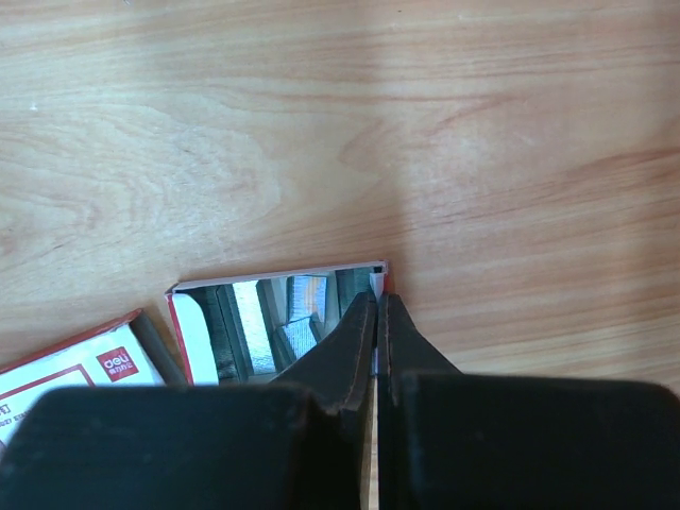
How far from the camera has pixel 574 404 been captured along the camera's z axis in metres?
0.031

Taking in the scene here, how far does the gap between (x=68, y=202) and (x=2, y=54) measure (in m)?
0.043

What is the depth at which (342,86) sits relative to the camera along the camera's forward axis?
13.2 cm

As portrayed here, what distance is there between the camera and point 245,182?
0.142 m

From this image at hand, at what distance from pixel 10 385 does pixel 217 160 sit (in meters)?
0.098

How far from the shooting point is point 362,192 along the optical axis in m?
0.142

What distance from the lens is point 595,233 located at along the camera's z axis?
144 mm

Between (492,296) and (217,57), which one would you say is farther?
(492,296)

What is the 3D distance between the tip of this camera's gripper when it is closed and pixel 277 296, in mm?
26

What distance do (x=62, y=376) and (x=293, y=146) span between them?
103 millimetres

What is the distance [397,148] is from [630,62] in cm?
7.4

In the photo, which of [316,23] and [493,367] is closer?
[316,23]

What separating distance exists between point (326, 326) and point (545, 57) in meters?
0.107

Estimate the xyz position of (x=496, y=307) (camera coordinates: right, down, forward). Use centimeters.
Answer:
(5.4, 1.8, 15.3)

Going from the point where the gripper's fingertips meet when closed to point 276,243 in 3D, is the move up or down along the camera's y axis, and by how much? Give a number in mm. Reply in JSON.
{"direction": "up", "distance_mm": 21}

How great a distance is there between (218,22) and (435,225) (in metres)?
0.086

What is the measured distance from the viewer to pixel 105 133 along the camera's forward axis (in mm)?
138

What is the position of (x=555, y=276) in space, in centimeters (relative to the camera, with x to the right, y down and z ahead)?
(7.3, 0.7, 14.9)

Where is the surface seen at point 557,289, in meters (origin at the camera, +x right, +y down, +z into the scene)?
(0.074, 0.012, 0.150)

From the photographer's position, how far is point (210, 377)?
0.156 metres

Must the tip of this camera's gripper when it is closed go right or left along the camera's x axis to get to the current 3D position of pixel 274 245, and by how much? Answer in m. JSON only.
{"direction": "left", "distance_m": 0.027}

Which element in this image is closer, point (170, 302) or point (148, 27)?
point (148, 27)

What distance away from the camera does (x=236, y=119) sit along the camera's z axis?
136 mm

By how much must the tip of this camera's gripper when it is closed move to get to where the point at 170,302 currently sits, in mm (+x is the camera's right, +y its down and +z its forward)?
(-60, -2, 1)

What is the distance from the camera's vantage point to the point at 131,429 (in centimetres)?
3.3
